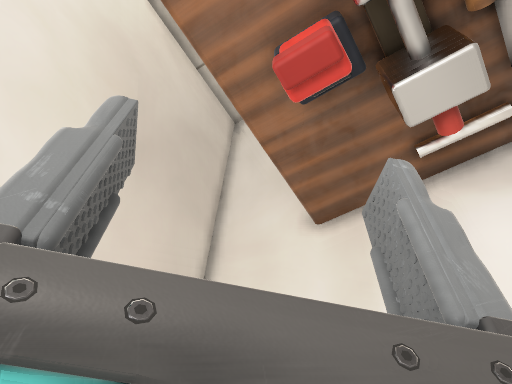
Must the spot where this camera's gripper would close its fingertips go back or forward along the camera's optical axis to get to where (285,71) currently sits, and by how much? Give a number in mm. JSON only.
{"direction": "forward", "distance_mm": 241}

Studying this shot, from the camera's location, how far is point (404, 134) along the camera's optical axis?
665mm

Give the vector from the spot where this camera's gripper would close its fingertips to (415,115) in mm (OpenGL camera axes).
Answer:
(209, 89, -365)

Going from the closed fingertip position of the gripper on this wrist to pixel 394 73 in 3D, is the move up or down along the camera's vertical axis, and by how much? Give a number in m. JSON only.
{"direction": "up", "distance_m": 0.145}

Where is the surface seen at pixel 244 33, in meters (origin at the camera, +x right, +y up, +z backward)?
(-0.017, 0.235, -0.582)

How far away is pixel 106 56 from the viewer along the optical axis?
90.3 centimetres

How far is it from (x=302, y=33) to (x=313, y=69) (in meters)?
0.125

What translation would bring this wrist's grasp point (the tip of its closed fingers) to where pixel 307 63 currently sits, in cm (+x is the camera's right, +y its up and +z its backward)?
(5.0, 11.5, -23.6)

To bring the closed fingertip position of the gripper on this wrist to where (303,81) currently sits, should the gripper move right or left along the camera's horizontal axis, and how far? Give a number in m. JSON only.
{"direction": "right", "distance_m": 0.047}

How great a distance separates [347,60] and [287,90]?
0.067m

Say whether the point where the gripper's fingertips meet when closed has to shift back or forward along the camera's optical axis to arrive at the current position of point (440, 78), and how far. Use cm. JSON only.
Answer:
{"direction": "forward", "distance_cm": 33.5}

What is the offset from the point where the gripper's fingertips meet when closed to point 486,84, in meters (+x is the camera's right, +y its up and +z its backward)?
(0.287, 0.122, -0.338)

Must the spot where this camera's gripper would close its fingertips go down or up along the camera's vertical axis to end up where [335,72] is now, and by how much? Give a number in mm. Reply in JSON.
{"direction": "up", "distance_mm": 109}

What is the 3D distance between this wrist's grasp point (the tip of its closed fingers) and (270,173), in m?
0.909

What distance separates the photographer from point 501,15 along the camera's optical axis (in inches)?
21.34

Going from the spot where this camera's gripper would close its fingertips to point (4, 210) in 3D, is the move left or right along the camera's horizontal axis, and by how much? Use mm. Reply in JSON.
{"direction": "left", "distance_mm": 54}

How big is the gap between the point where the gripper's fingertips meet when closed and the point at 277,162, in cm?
55.7

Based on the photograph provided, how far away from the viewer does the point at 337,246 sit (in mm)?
711

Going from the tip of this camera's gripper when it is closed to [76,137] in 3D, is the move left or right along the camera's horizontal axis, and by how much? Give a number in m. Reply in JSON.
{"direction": "left", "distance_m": 0.052}
